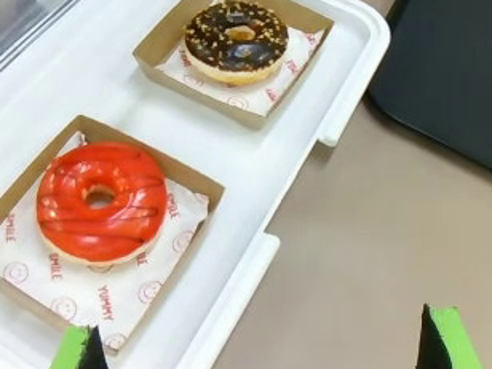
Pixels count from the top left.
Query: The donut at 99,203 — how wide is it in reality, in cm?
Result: ~8.9 cm
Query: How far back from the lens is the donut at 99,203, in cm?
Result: ~39.9 cm
